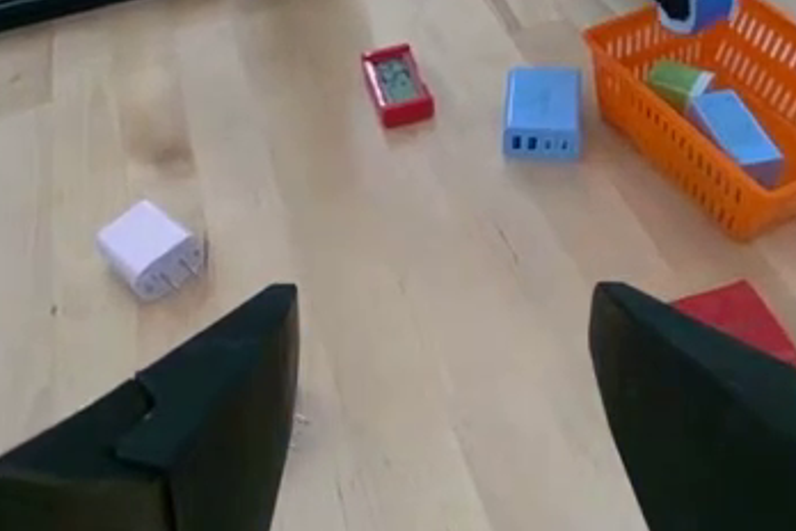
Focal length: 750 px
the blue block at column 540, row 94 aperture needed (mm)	45
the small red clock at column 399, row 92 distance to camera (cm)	48.9
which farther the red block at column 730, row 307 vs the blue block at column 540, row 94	blue block
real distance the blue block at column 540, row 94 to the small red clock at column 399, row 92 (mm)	93
